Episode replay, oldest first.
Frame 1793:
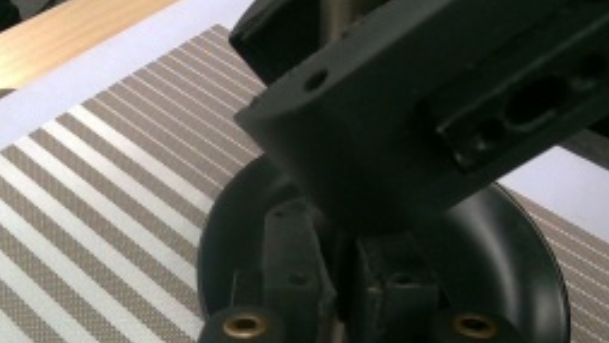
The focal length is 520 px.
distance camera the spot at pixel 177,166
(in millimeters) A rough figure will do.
around 359 mm

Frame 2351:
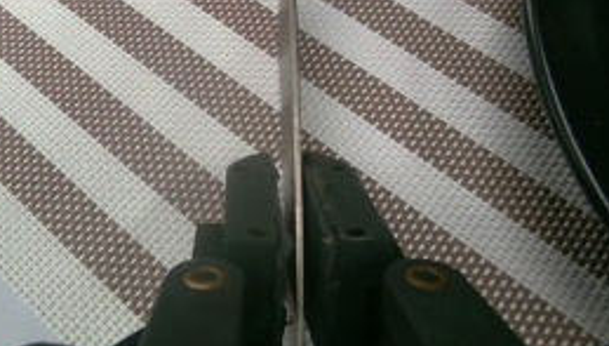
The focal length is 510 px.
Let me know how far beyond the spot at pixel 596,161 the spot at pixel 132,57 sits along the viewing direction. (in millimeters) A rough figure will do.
around 34 mm

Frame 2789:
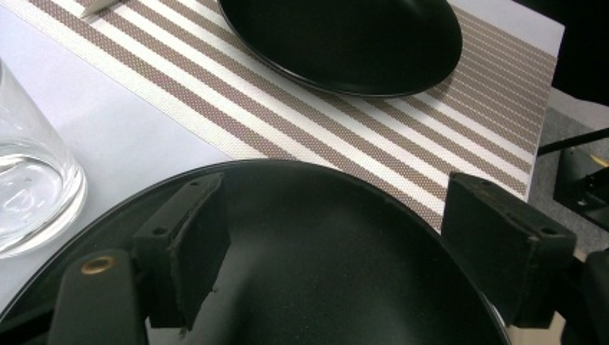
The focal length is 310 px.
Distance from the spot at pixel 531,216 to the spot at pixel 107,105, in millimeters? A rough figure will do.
around 229 mm

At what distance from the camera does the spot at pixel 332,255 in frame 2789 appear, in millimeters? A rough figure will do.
around 162 mm

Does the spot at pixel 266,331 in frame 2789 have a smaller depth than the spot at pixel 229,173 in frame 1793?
yes

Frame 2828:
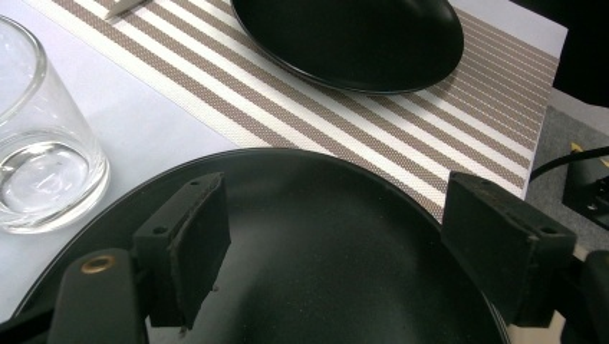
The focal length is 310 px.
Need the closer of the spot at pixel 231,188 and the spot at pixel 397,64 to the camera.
the spot at pixel 231,188

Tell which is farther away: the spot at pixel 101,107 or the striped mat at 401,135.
the striped mat at 401,135

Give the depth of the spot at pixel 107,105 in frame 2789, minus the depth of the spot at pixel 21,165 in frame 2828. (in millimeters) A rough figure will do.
28 mm

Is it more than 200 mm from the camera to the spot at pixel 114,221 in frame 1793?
yes

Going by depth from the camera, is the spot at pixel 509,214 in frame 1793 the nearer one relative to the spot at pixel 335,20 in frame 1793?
no

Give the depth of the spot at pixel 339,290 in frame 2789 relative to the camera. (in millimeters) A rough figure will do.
around 156 mm

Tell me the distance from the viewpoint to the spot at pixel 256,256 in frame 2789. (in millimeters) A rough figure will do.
around 156 mm

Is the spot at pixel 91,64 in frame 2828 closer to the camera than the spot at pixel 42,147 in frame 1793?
yes

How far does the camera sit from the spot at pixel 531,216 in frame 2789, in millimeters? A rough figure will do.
around 73 mm

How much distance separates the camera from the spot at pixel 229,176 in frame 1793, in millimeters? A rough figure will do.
around 360 mm

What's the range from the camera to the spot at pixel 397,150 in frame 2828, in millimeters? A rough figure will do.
around 238 mm

